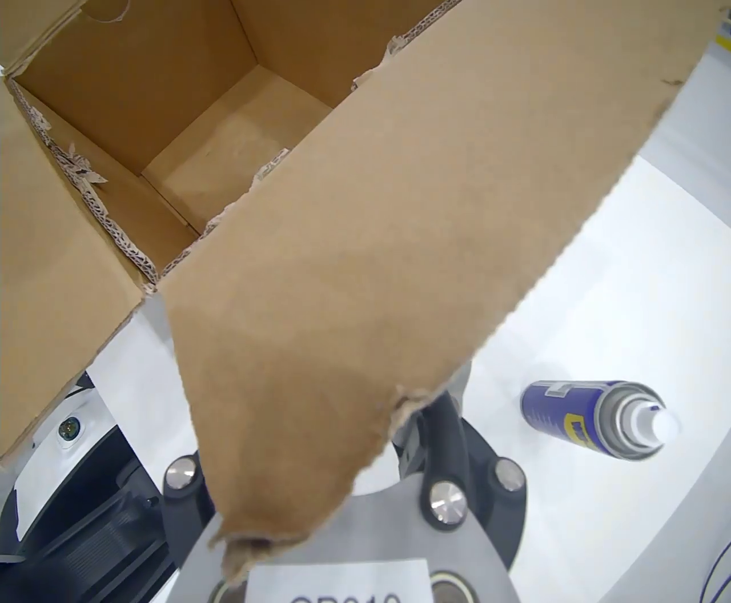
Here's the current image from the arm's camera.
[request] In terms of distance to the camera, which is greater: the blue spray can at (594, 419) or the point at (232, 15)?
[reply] The point at (232, 15), it's more distant.
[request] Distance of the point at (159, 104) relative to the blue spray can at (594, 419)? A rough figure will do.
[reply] They're about 50 cm apart.
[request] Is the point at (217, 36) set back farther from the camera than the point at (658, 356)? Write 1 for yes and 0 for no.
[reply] 1
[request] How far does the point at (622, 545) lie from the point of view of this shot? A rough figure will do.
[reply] Maybe 20 cm.
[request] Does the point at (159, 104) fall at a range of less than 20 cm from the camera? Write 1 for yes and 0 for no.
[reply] 0
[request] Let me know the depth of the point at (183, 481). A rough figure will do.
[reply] Depth: 7 cm.
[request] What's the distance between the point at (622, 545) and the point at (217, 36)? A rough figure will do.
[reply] Estimated: 64 cm.
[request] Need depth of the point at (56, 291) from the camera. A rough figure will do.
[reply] 12 cm from the camera.
